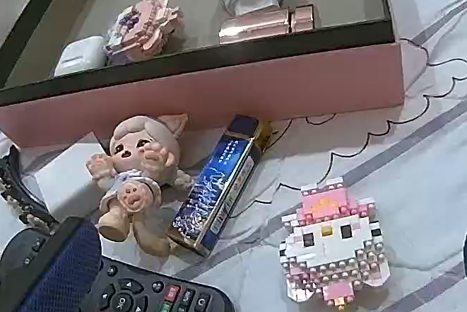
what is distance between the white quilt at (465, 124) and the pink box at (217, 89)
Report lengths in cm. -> 13.1 cm
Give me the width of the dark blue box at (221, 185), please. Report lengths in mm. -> 24 mm
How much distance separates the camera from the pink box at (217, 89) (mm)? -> 230 mm
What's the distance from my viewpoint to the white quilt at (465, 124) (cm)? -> 21.0 cm
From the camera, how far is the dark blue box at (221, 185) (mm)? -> 213 mm
